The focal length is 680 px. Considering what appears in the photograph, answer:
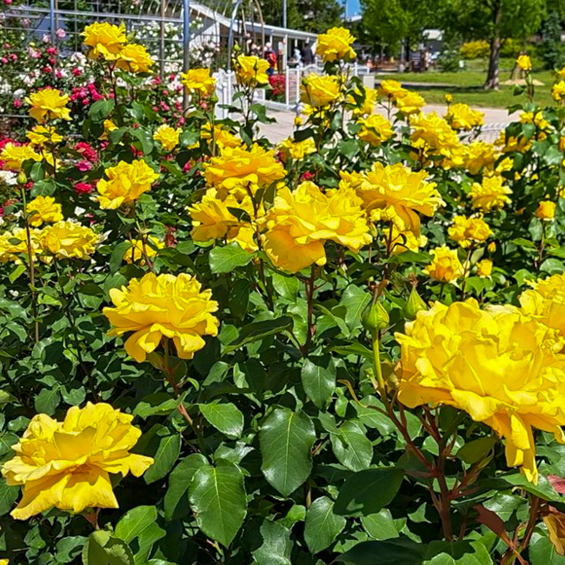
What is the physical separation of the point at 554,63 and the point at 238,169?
34651 mm

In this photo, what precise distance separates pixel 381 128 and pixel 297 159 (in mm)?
620

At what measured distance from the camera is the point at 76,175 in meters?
2.33

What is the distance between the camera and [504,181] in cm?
318

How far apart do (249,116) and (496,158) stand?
3.83ft

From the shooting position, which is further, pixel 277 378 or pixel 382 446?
pixel 382 446

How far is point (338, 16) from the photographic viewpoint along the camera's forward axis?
182 ft

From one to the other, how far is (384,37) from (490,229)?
44.1 m

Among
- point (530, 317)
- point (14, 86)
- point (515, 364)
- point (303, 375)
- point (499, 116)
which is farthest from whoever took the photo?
point (499, 116)

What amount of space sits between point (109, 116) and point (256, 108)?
535 millimetres

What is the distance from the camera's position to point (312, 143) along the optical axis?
7.84 ft

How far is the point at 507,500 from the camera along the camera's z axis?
1.07 m

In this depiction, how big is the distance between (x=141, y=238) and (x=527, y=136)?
1.97 m

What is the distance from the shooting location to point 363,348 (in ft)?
3.46

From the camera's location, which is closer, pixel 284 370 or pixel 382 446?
pixel 284 370

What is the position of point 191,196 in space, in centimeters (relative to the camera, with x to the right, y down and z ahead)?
(-29, -28, 220)

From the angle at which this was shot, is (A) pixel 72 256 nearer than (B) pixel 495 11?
Yes

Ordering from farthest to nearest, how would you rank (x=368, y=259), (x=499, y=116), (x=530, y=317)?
(x=499, y=116), (x=368, y=259), (x=530, y=317)

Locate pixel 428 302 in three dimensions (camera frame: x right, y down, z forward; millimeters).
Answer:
(468, 63, 2147)

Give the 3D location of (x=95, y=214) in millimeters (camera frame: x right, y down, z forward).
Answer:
(-653, -239, 2405)

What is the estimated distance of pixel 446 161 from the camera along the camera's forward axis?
2.88 m

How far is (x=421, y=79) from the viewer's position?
1394 inches

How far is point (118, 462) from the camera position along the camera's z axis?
37.7 inches
